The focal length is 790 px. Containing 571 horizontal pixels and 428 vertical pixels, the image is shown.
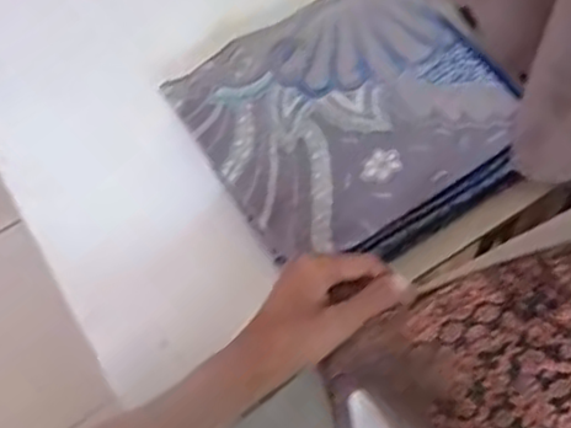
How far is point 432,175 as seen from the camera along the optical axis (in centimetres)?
73.9

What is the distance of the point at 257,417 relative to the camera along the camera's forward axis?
56.9 centimetres

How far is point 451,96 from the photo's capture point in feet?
2.53

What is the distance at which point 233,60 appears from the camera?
791 mm

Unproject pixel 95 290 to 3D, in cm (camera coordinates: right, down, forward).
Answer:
(-18.5, 7.5, 80.9)

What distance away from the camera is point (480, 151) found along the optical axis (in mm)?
737

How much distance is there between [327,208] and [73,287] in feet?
0.94

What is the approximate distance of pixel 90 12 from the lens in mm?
1034

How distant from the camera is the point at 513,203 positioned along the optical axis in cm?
77.4

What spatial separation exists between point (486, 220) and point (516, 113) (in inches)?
4.31

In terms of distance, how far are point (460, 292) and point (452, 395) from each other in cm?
7.2

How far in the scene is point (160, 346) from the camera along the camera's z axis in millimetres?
744

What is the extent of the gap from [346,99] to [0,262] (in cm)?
107.6

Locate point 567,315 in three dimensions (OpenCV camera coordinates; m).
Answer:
(0.200, 0.072, 0.546)

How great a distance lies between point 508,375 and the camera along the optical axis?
557 mm

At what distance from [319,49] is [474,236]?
0.24 metres

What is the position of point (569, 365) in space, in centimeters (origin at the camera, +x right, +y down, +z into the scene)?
(20.2, 10.8, 55.2)

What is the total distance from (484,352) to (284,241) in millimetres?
230
